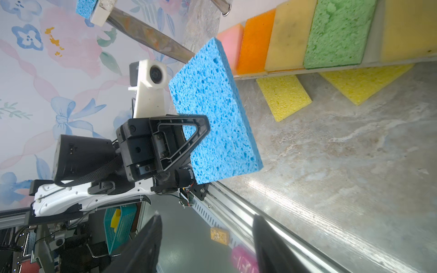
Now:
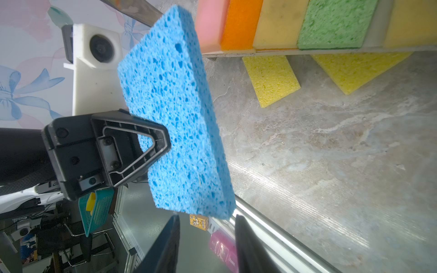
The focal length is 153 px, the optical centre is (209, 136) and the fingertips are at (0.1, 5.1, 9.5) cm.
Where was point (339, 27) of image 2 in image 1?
[338, 48]
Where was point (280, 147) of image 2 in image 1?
[297, 157]
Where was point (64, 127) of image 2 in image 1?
[134, 124]
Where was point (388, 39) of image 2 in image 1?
[382, 54]
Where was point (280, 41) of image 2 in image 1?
[288, 64]
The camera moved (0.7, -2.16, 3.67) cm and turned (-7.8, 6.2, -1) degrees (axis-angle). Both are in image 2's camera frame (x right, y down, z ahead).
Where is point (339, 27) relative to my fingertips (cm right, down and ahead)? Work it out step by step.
In image 1: (338, 48)
Lens distortion: small, but non-square pixels can throw off triangulation
Depth by eye: about 19.3 cm
Right of the camera: about 16.6 cm
Down from the camera: about -12.9 cm
Offset = (right, down, depth) - fingertips = (16.6, -12.9, 19.3) - (0.1, 5.1, 9.5) = (16.5, -18.0, 9.8) cm
Between the fingers? no
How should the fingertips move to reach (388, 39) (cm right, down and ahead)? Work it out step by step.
In image 1: (382, 54)
Lens distortion: small
Without the rotation = (382, 54) rotated by (7.8, -6.2, 1) degrees = (361, 39)
Shift in x = 361 - 388 = -27 px
Pixels from centre = 361 - 209 = 152 px
Depth = (focal length * move right - pixels from centre * move ahead) / shift = (153 * 0.7 - 152 * 3.67) / (-27) = (107.1 - 557.84) / (-27) = -450.74 / (-27) = 16.7 cm
Right of the camera: about 19.6 cm
Down from the camera: about -9.9 cm
Offset = (right, down, depth) - fingertips = (19.6, -9.9, 16.7) - (0.1, 5.1, 9.5) = (19.5, -15.0, 7.2) cm
Between the fingers? no
